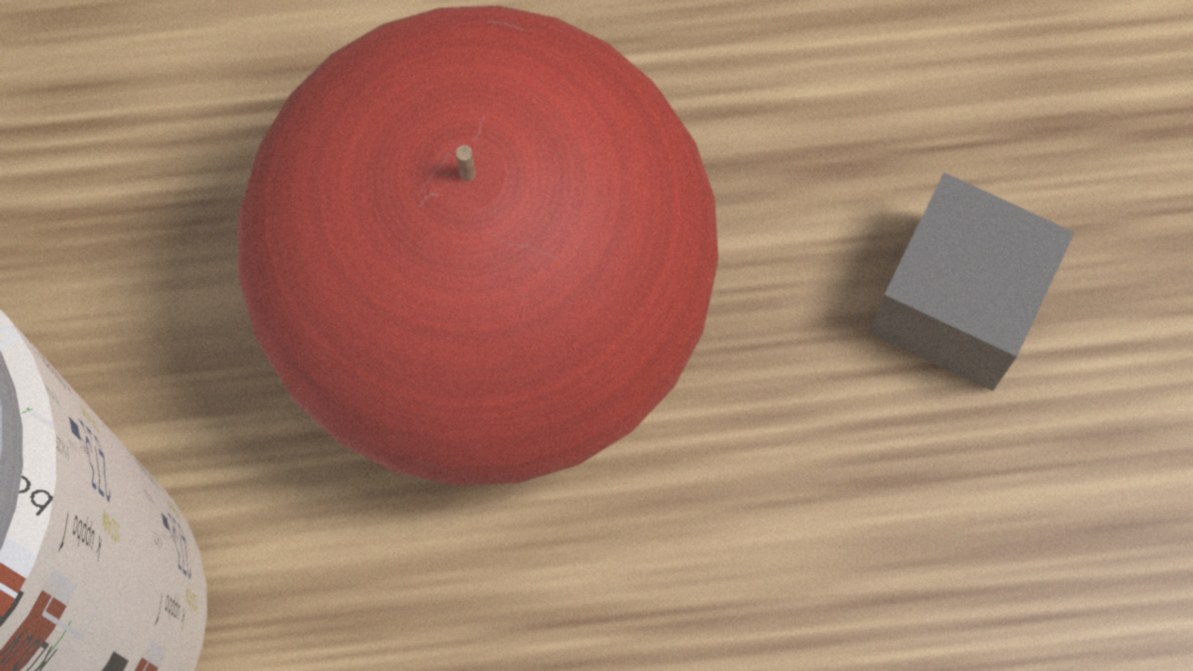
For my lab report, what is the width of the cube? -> Around 26 millimeters across.
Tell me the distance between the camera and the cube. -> Estimated at 419 millimeters.
